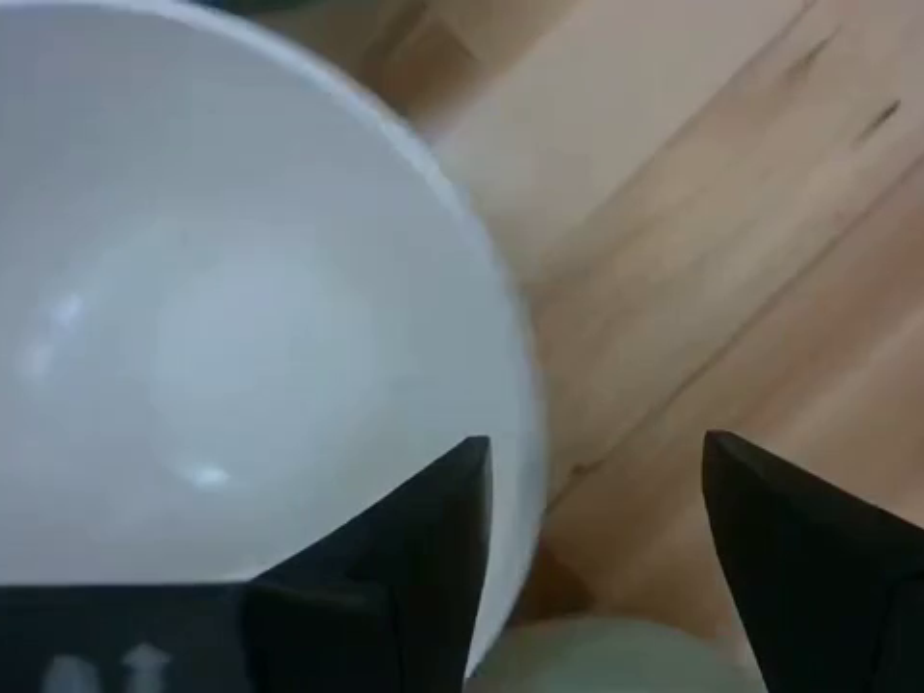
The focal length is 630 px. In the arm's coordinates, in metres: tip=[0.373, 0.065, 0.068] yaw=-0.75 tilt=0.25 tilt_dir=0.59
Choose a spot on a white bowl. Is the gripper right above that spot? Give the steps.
White bowl: at (220, 339)
Going straight down, the gripper lands at: (558, 390)
Offset right in the picture ≈ -0.095 m
Offset up in the picture ≈ 0.017 m
Picture right, in the arm's axes = (cos(yaw), sin(yaw)) = (cos(-0.75), sin(-0.75)) = (0.732, -0.682)
Picture up, in the arm's axes = (-sin(yaw), cos(yaw)) = (0.682, 0.732)
Move = offset right × picture right + offset up × picture up = -0.095 × (0.732, -0.682) + 0.017 × (0.682, 0.732) = (-0.058, 0.077) m
Target = tip + move = (0.373, 0.065) + (-0.058, 0.077) = (0.315, 0.142) m
Length of the move = √((-0.058)² + 0.077²) = 0.096 m
Lined up (within 0.02 m)? 0.096 ≥ 0.02, so no
